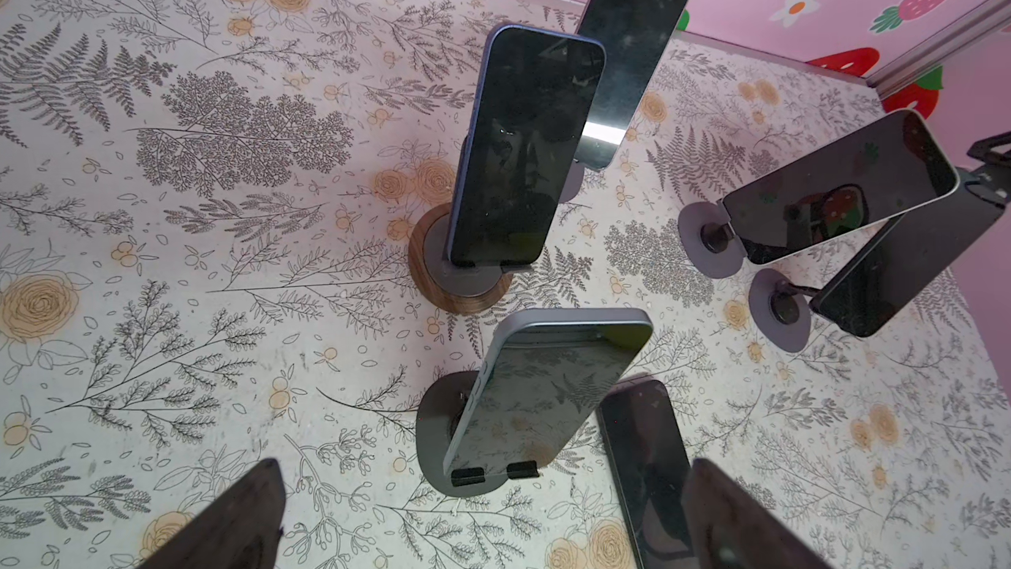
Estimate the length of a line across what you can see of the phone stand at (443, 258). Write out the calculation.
True span: about 8.8 cm
Edges: (415, 225), (486, 307)
Span in pixels = sqrt((486 - 415)^2 + (307 - 225)^2) = 108 px
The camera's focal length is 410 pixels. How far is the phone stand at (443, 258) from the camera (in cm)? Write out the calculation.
Distance from the camera = focal length * true span / span in pixels = 410 * 8.8 / 108 = 33.4 cm
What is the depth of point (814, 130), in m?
0.583
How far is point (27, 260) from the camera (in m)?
0.268
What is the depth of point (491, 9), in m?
0.463
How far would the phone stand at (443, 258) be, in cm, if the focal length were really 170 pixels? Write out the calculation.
Distance from the camera = focal length * true span / span in pixels = 170 * 8.8 / 108 = 13.9 cm
